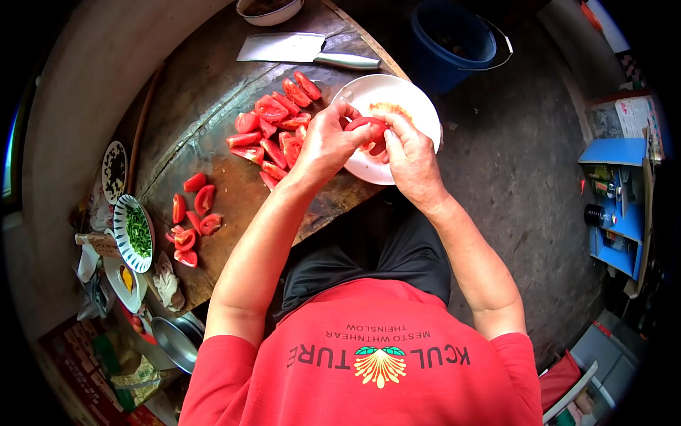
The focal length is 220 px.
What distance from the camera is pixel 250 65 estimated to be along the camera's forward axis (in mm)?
334

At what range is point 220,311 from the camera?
223 mm

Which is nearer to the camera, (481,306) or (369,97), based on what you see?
(481,306)

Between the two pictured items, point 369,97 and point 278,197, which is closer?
point 278,197

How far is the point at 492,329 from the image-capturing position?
20.9cm

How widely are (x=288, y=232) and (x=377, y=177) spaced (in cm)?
16.6

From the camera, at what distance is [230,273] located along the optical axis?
0.234 m

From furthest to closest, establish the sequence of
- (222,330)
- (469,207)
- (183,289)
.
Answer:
(469,207) > (183,289) > (222,330)

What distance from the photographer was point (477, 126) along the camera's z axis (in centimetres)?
84.3

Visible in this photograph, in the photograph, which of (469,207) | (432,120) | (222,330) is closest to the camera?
(222,330)

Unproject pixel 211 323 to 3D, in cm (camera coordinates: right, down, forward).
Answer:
(-15.6, 13.4, 21.3)

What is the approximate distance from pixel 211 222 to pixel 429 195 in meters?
0.383

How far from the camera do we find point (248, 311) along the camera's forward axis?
24.6cm

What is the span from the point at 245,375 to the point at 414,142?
1.009 ft

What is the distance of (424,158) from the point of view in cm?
21.8

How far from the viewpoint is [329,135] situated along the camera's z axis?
0.763 feet

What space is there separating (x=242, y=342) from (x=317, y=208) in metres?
0.242

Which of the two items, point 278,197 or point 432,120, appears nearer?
point 278,197

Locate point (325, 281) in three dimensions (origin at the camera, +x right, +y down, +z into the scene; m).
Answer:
(-0.025, 0.132, 0.421)

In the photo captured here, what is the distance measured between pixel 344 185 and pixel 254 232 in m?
0.179

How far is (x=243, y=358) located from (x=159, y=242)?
415 mm

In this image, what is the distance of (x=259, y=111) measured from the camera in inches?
12.74

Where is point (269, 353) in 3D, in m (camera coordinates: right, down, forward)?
(-0.076, 0.153, 0.198)
